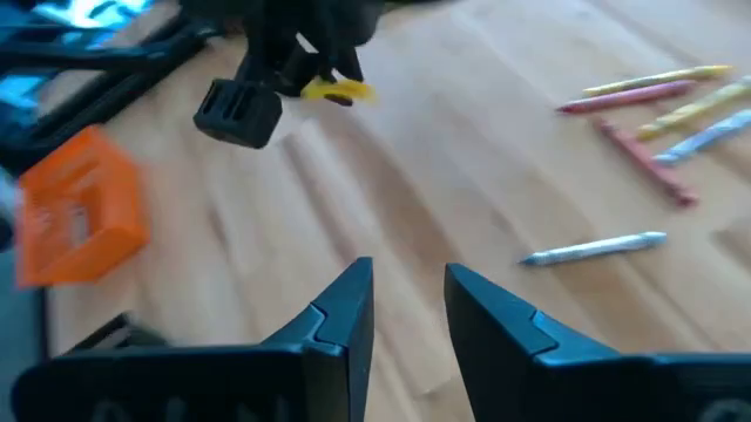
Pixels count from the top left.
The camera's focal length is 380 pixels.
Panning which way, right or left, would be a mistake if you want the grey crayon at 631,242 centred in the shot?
left
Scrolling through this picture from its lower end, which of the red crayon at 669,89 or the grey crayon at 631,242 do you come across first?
the grey crayon
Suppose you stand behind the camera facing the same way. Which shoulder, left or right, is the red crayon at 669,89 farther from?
left
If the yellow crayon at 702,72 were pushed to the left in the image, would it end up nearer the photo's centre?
yes
